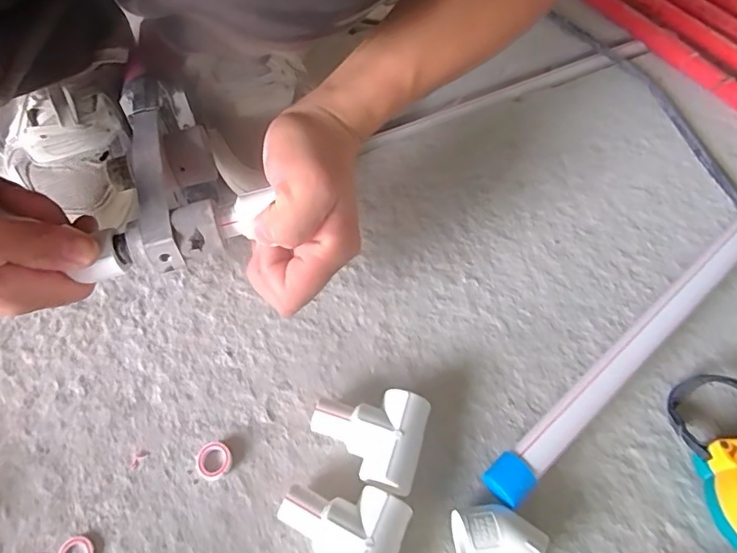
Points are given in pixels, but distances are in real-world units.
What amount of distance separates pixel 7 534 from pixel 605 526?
0.343 m

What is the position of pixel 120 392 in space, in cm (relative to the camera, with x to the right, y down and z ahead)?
(-16.8, 7.7, 34.7)

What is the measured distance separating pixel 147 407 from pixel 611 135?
0.455 m

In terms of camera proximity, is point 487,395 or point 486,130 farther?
point 486,130

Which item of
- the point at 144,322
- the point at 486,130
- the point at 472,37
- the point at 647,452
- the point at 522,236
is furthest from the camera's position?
the point at 486,130

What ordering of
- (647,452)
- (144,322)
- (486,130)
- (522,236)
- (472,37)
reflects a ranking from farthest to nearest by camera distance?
(486,130)
(522,236)
(144,322)
(647,452)
(472,37)

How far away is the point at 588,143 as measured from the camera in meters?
0.473

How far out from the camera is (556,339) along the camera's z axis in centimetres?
37.3

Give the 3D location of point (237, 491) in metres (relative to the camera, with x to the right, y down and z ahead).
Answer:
(-0.079, 0.127, 0.317)

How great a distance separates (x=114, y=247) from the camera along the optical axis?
1.013ft

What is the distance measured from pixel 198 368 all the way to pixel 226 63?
248 mm

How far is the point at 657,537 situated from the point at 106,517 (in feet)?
1.036

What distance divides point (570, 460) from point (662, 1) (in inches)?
20.08

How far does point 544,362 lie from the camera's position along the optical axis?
36.3 cm

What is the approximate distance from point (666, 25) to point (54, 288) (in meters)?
0.624

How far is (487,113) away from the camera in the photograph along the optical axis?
502mm

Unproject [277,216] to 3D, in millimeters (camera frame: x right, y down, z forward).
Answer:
(-50, -34, 278)

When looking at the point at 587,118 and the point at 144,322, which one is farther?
the point at 587,118

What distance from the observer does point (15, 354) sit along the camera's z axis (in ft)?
1.182

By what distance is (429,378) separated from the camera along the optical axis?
35.6cm

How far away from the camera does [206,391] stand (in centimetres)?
34.8

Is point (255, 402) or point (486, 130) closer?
point (255, 402)

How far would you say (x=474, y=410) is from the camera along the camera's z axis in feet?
1.133
